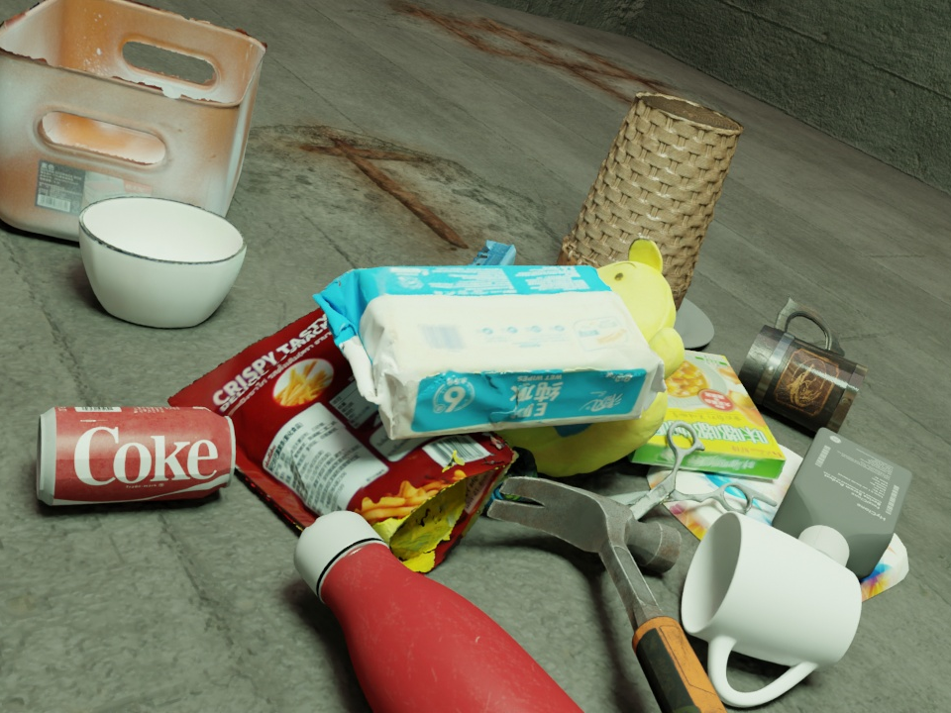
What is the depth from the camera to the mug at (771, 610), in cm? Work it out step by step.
Edge pixels: (740, 514), (740, 708)
Real span across the view ≈ 12.1 cm
Span in the image = 708 − 514 = 194 px
Focal length ≈ 910 px
Distance = focal length × real span / span in the image = 910 × 12.1 / 194 = 56.8 cm
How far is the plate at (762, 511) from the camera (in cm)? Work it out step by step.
Edge pixels: (650, 470), (909, 567)
Real span across the view ≈ 22.3 cm
Span in the image = √((909 − 650)² + (567 − 470)²) = 277 px
Distance = focal length × real span / span in the image = 910 × 22.3 / 277 = 73.3 cm
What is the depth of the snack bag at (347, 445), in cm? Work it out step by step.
Edge pixels: (221, 363), (462, 538)
Real span across the view ≈ 18.8 cm
Span in the image = √((462 − 221)² + (538 − 363)²) = 298 px
Distance = focal length × real span / span in the image = 910 × 18.8 / 298 = 57.4 cm
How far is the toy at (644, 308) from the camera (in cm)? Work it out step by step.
Edge pixels: (662, 259), (536, 469)
Real span across the view ≈ 19.5 cm
Span in the image = √((662 − 536)² + (469 − 259)²) = 245 px
Distance = focal length × real span / span in the image = 910 × 19.5 / 245 = 72.4 cm
